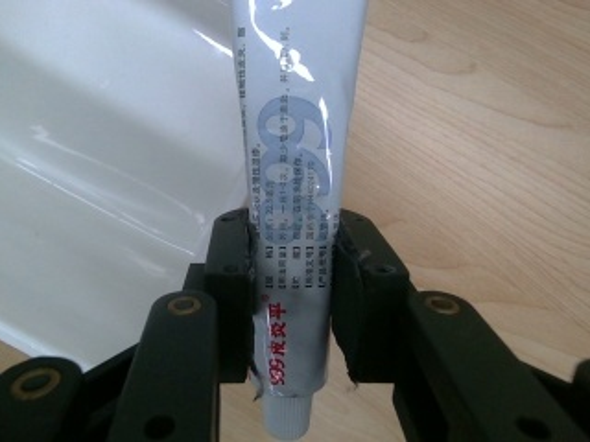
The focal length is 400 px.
Point (507, 382) lies at roughly 0.059 m from the camera.
From the camera's viewpoint, the closer of point (262, 69) and point (150, 102) is point (262, 69).
Along the optical axis, point (72, 126) lies beyond point (281, 37) by 0.165 m.
The depth of point (220, 70) is 0.239 m.
